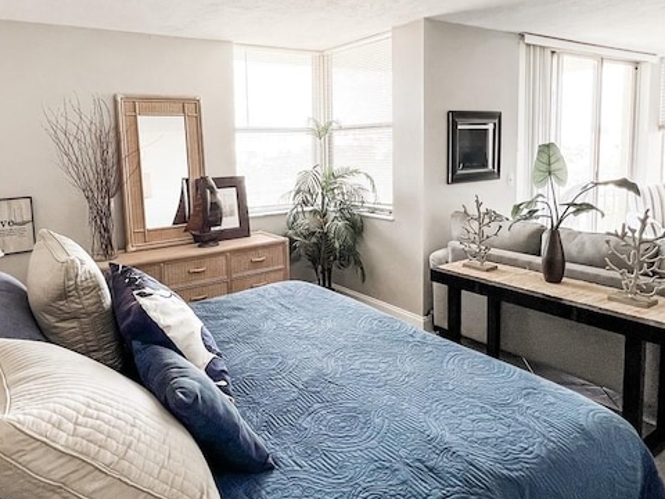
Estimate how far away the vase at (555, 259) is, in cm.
264.0
